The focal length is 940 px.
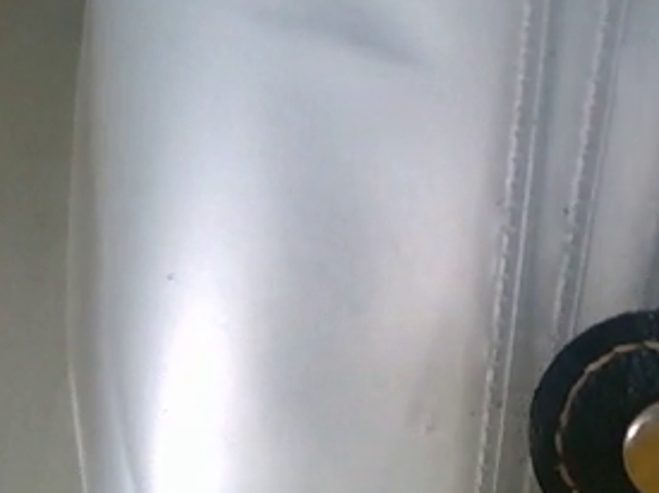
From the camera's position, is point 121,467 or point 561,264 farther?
point 121,467

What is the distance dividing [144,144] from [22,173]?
4.0cm

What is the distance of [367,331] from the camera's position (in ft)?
0.295

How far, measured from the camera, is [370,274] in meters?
0.089

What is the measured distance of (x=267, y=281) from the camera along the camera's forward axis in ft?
0.309

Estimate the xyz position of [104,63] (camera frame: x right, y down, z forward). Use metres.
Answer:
(-0.023, -0.019, 0.101)

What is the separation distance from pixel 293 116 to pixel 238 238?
1.4 cm

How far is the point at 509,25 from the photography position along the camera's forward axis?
77 millimetres

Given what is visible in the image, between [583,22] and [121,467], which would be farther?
[121,467]

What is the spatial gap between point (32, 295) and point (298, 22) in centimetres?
6.7

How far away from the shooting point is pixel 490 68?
3.11 inches

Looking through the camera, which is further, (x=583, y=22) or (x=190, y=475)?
(x=190, y=475)

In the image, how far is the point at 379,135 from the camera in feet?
0.280

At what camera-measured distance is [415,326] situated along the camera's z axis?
87 millimetres

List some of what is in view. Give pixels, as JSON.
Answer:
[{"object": "see-through plastic pockets", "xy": [298, 178]}]

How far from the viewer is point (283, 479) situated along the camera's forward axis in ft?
0.321

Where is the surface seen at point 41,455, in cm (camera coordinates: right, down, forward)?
(-4.0, 3.0, 13.8)

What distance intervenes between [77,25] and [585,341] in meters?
0.080
